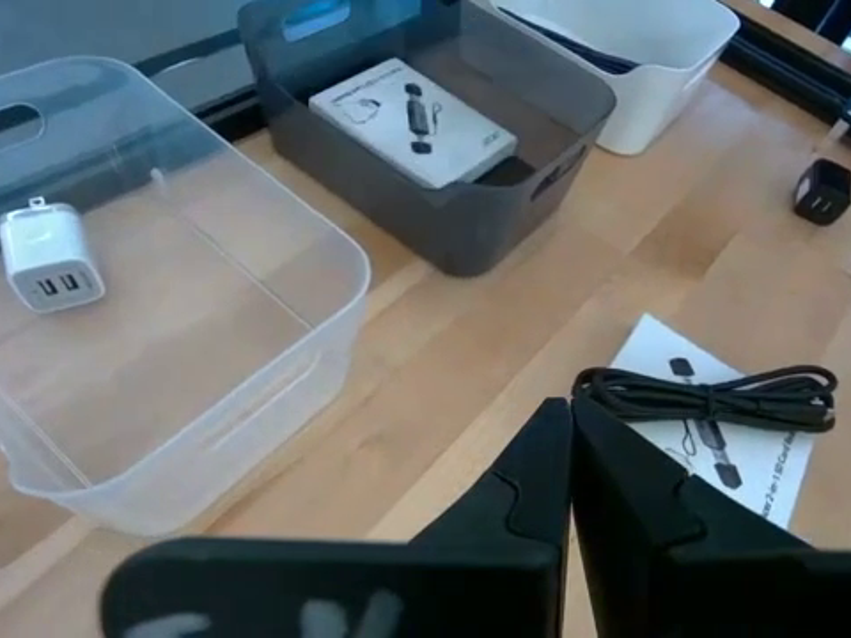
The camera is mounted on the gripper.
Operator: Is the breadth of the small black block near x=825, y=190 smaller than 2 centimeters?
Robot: No
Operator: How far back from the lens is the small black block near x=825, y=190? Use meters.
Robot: 0.437 meters
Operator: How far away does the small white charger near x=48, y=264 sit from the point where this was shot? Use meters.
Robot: 0.256 meters
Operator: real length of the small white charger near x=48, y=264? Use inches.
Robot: 2.0 inches
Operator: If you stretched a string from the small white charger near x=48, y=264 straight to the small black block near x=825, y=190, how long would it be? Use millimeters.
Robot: 494 millimeters
